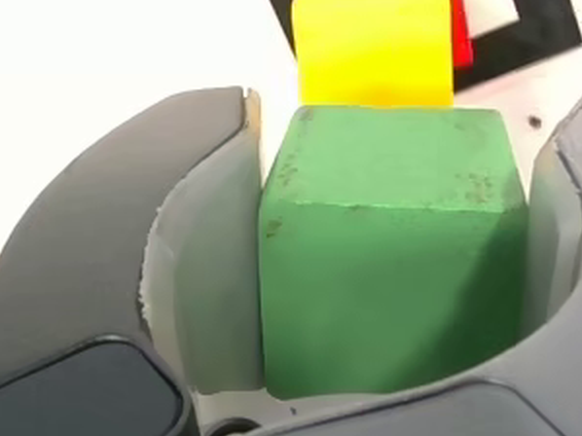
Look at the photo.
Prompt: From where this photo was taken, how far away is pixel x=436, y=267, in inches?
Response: about 4.2 inches

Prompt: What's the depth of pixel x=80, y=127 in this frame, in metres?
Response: about 0.301 metres

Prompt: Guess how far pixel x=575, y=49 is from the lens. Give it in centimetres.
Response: about 27.0 centimetres

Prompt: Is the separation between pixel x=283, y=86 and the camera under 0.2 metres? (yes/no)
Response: no

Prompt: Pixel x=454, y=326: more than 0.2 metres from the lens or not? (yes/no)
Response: no

